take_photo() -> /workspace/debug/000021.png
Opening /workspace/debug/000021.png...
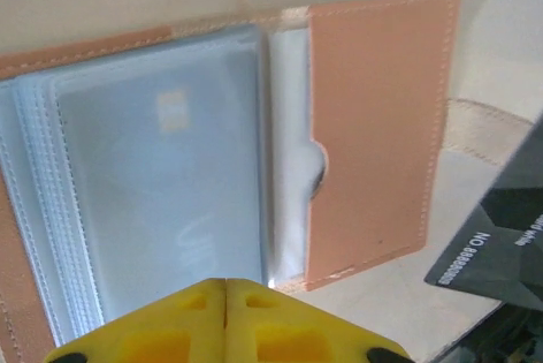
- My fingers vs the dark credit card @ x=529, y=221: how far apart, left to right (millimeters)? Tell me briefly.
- Something like 71 millimeters to the right.
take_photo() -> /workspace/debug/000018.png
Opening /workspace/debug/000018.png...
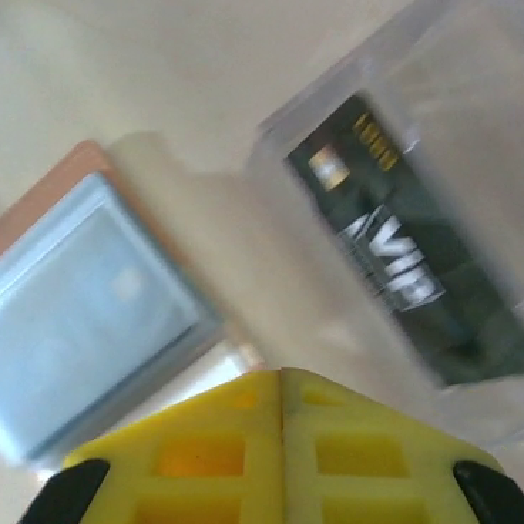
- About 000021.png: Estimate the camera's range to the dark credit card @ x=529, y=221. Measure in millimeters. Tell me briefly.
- Approximately 105 millimeters.
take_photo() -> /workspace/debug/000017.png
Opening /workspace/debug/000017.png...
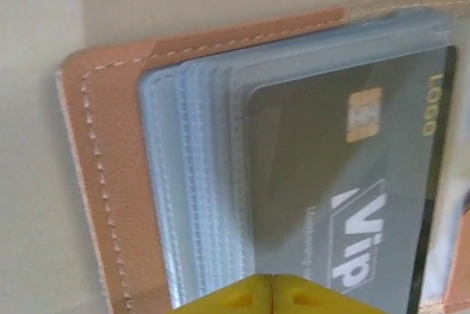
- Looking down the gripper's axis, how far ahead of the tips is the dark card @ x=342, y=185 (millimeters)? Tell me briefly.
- Still 17 millimeters.
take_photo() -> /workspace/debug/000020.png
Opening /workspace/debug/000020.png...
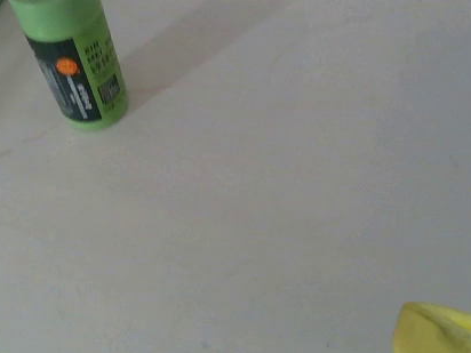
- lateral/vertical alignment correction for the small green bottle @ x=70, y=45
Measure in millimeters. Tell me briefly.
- That's 63 millimeters to the left and 17 millimeters up.
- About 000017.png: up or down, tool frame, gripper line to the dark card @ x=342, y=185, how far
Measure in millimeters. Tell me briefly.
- 16 millimeters up in the tool frame.
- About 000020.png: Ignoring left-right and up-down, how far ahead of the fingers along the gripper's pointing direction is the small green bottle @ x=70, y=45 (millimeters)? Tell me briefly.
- 194 millimeters.
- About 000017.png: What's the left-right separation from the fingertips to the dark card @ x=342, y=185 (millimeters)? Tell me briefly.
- I'd say 15 millimeters to the right.
